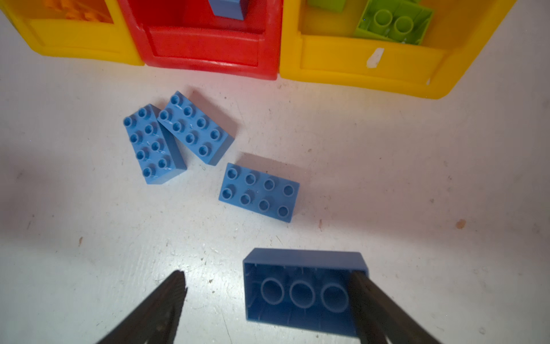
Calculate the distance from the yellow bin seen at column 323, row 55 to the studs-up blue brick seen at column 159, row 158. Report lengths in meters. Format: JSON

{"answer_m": 0.158}

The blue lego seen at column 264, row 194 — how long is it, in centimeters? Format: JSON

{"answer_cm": 6.4}

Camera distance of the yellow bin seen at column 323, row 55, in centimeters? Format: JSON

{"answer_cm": 14.2}

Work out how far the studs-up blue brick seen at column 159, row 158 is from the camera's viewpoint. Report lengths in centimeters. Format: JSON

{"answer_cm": 17.3}

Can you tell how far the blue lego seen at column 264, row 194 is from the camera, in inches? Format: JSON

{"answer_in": 6.4}

